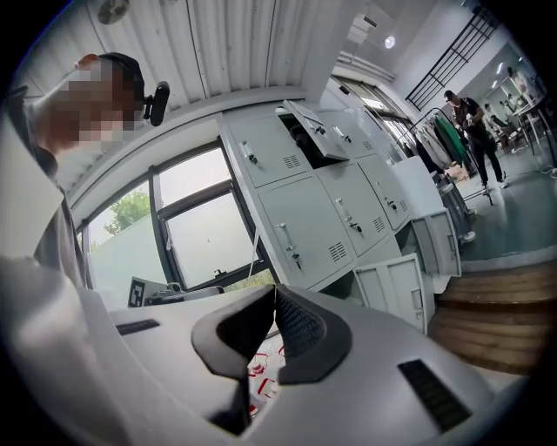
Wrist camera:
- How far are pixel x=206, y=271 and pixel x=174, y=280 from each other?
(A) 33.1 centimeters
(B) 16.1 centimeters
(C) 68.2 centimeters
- A
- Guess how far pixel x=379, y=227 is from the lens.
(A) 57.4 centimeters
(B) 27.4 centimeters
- A
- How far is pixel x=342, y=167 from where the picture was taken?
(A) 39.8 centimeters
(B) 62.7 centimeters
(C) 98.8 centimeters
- B
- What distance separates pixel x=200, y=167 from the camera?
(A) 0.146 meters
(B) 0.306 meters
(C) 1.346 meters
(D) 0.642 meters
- C
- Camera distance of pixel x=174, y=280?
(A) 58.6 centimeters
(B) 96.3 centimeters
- B
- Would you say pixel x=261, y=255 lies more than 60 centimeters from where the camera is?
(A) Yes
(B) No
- A
